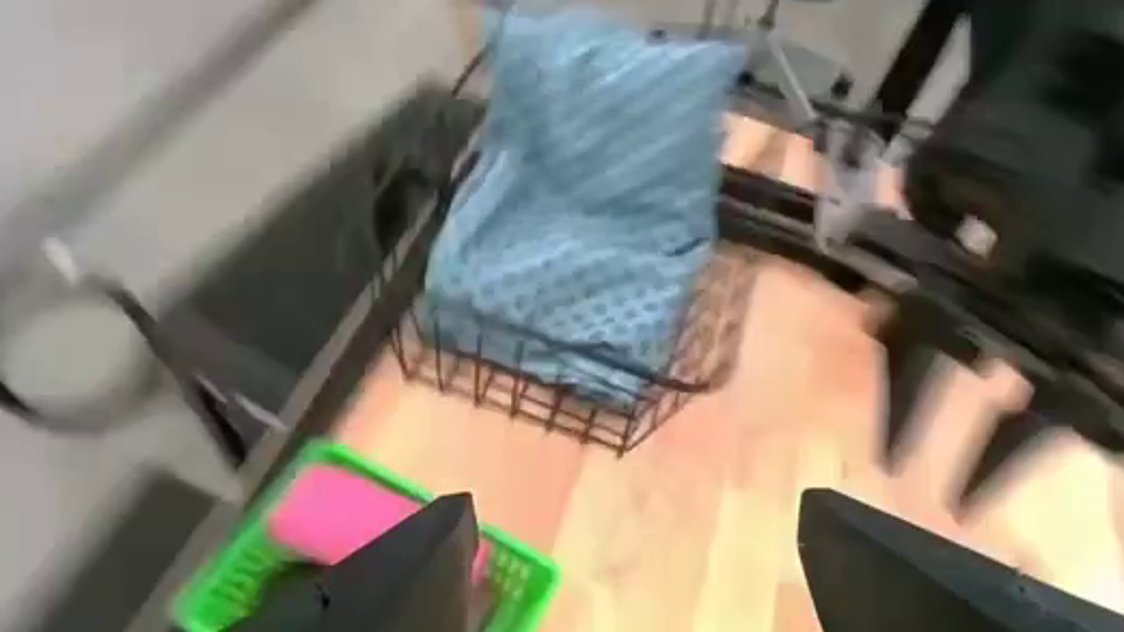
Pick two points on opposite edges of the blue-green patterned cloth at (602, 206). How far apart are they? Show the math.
True size ≈ 17.9 cm
Endpoints: (474, 174), (714, 235)
Size in the image = sqrt((714 - 474)^2 + (235 - 174)^2) = 248 px
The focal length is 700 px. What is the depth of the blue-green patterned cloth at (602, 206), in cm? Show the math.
Depth = focal length * true size / size in the image = 700 * 17.9 / 248 = 50.5 cm
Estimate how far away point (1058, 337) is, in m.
0.30
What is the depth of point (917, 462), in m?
0.50
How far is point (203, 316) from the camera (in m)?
0.79
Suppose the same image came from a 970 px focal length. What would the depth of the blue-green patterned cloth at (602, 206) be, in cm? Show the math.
Depth = focal length * true size / size in the image = 970 * 17.9 / 248 = 70.0 cm
